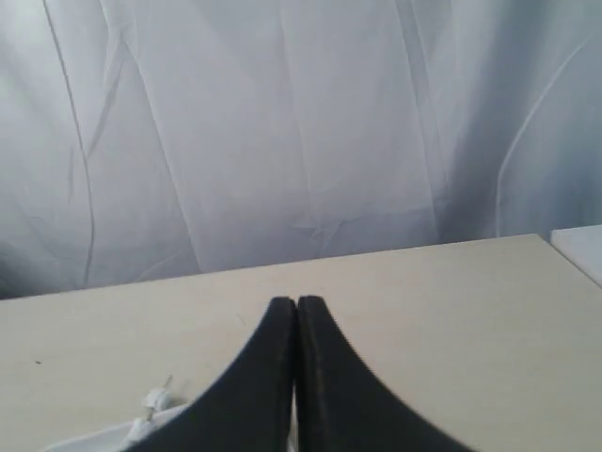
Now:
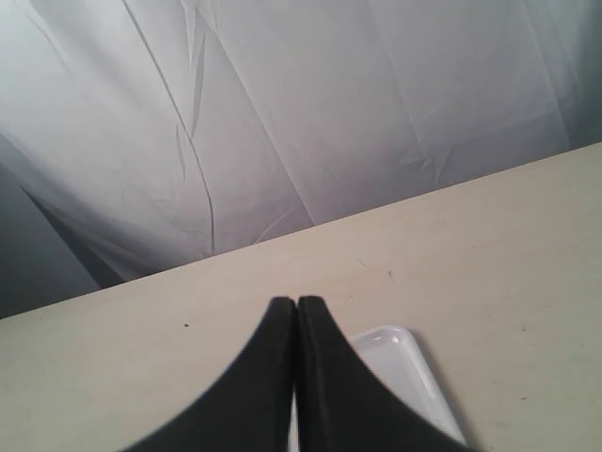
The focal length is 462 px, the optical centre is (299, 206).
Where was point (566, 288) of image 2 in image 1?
[416, 367]
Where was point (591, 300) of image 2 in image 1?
[435, 381]
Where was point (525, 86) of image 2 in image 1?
[409, 181]
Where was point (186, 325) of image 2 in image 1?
[38, 362]
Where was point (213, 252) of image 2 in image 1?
[85, 285]
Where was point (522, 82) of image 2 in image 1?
[407, 177]
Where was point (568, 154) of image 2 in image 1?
[435, 247]
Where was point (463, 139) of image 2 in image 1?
[352, 216]
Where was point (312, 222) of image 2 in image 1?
[199, 269]
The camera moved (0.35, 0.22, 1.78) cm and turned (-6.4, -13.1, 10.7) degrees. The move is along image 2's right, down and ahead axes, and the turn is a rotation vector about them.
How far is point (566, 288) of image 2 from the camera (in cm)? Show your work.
Same point in image 1: (416, 367)
Lens distortion: small
Corrected for the turn = (416, 367) rotated by (6.4, 13.1, -10.7) degrees = (557, 288)
Parallax in x = 557 - 566 = -9 px, too small to triangulate
Depth: about 46.7 cm
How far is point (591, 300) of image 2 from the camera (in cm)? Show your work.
Same point in image 1: (435, 381)
Lens distortion: small
Corrected for the turn = (435, 381) rotated by (6.4, 13.1, -10.7) degrees = (582, 299)
Parallax in x = 582 - 591 = -9 px, too small to triangulate
Depth: about 44.3 cm
